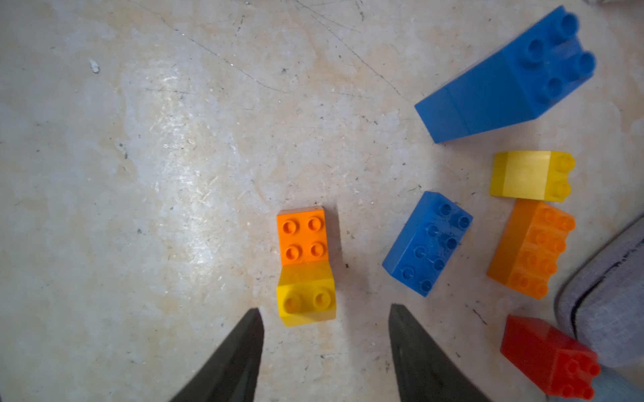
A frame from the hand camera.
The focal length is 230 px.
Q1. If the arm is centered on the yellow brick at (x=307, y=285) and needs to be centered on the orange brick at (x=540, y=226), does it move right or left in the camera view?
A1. right

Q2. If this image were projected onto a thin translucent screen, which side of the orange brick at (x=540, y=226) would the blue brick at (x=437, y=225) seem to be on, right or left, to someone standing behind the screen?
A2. right

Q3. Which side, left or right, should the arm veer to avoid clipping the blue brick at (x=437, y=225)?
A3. left

